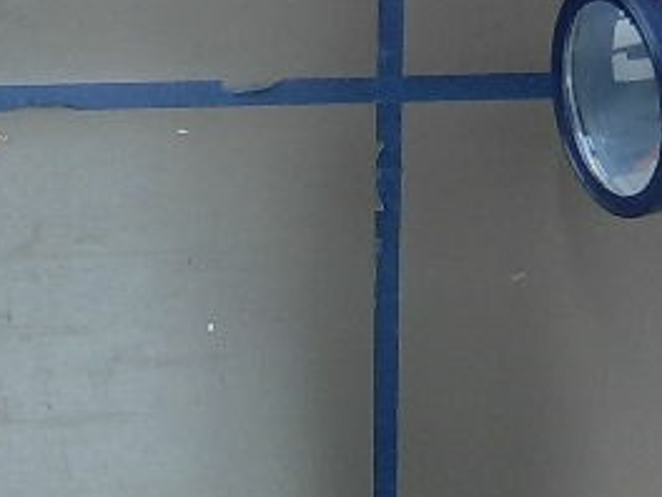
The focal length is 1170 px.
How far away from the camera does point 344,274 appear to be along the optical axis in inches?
18.37

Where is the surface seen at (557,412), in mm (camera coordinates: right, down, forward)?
(92, 67, 482)

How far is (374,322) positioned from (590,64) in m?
0.137

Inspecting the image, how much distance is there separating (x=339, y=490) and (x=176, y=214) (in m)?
0.132

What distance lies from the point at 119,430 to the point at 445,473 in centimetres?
13.5

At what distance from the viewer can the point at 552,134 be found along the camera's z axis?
1.526 feet

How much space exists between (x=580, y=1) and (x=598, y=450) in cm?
19.3

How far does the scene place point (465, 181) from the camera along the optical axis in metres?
0.465

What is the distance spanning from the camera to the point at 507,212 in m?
0.468

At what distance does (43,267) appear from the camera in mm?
456

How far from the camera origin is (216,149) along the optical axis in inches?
17.93

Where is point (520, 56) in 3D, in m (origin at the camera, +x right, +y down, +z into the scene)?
(0.071, -0.072, 0.460)

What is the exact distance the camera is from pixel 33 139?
44.9 cm

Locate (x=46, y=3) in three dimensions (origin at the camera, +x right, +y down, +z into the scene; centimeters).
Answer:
(-10.7, -9.2, 44.3)

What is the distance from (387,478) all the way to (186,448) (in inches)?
3.28

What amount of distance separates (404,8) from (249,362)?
0.488 feet

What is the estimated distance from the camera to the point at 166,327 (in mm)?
464

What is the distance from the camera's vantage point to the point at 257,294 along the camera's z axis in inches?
18.31
